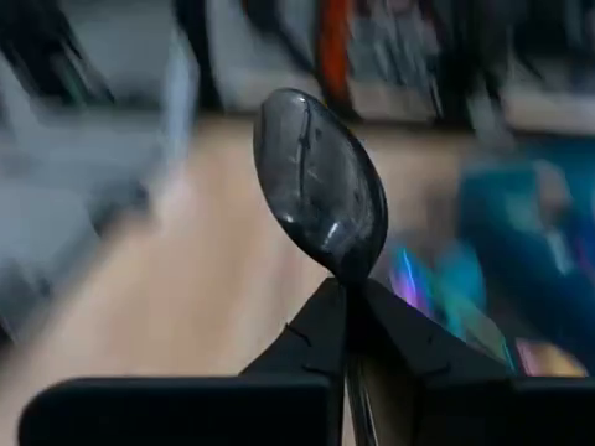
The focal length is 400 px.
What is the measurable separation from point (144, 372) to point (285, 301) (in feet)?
0.355

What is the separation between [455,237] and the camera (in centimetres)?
33.5

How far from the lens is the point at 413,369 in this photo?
0.195ft

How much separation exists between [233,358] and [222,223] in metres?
0.148

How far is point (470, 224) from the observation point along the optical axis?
318mm

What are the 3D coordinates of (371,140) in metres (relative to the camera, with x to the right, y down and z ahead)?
(0.096, -0.107, 0.518)

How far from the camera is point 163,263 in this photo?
338mm

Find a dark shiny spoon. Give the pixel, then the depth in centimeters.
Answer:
(319, 187), 10.2 centimeters

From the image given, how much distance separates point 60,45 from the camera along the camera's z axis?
0.593 meters

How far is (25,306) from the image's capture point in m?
0.299

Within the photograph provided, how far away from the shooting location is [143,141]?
1.657 feet

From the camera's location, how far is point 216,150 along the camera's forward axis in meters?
0.493

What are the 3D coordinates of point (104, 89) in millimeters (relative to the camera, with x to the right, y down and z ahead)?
(-289, -200, 610)

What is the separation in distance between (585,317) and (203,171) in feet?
1.221

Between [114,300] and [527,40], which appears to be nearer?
[114,300]

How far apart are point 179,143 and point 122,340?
0.291 m

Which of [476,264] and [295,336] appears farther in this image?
[476,264]

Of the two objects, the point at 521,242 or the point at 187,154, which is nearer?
the point at 521,242
